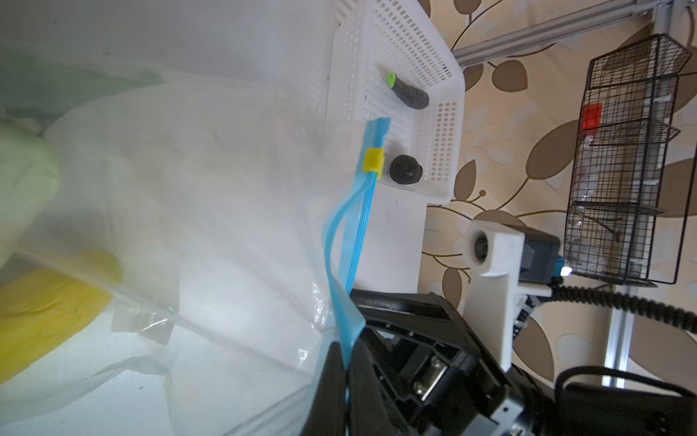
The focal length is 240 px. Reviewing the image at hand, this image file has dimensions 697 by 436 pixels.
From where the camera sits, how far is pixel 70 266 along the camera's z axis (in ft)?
0.648

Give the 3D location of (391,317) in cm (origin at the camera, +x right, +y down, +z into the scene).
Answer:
(3.0, 6.3, 16.3)

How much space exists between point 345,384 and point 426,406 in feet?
0.381

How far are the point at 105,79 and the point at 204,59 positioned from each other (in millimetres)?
88

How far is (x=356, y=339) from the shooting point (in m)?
0.088

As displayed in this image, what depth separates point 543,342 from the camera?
57.2cm

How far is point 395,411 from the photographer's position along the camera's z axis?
0.154 m

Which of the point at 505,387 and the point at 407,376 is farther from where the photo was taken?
the point at 407,376

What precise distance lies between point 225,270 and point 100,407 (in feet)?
0.494

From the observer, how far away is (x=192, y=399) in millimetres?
282

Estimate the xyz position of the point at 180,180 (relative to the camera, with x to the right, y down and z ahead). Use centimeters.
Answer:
(-17.3, -3.7, 25.1)

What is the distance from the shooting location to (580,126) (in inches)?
18.01

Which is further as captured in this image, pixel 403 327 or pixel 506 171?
pixel 506 171

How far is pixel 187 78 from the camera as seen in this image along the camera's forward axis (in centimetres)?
24.6

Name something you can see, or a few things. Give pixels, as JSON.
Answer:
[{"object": "blue zipper", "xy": [352, 234]}]

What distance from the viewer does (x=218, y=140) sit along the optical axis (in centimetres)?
27.3

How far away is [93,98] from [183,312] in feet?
0.667

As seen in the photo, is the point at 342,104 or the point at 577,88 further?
the point at 577,88
